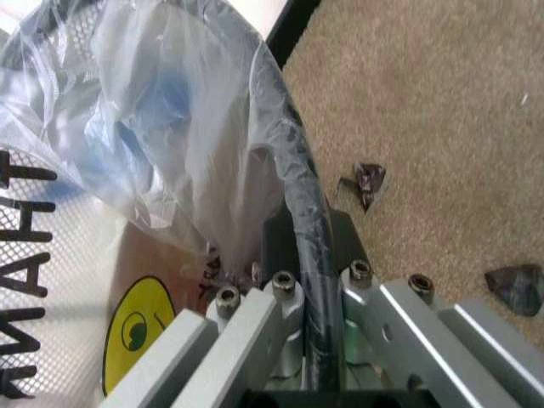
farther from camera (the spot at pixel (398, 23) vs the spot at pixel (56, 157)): The spot at pixel (398, 23)
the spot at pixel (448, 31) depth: 12.5 in
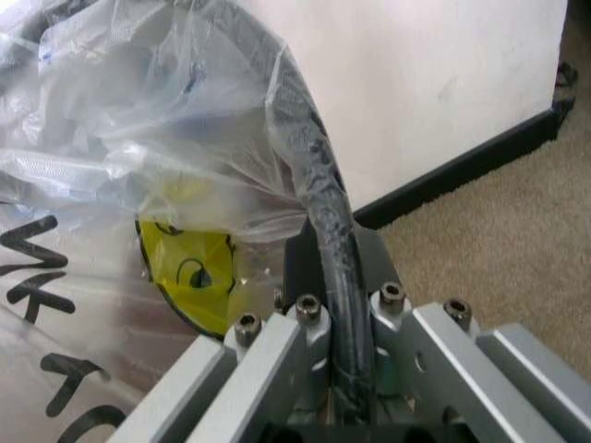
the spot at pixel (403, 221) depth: 21.5 in
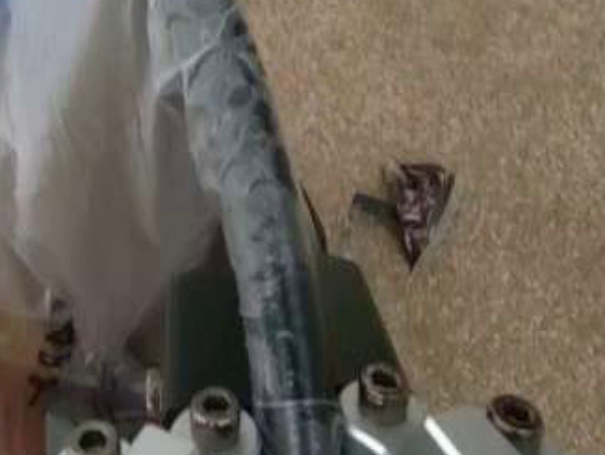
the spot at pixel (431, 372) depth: 13.8 in
